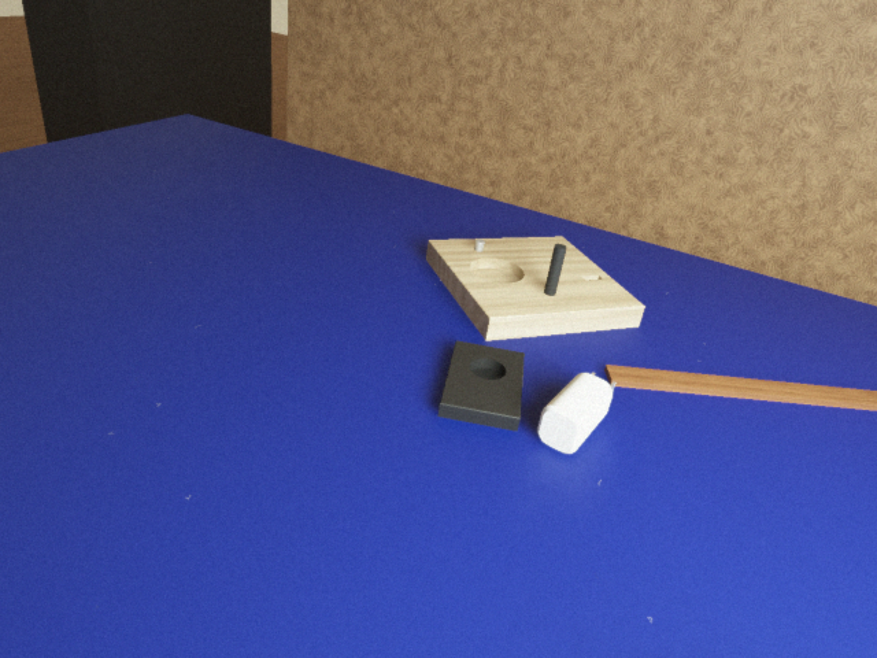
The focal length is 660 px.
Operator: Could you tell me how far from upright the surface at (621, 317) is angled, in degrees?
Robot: 0°
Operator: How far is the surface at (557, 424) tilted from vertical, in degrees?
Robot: 0°
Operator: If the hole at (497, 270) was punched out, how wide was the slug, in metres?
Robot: 0.040 m
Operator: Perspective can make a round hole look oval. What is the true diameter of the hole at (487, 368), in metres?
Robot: 0.021 m
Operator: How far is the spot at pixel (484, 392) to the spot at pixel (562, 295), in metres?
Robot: 0.126 m
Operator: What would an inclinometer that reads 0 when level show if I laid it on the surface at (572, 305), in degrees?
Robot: 2°
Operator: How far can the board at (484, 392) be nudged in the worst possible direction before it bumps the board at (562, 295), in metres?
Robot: 0.020 m
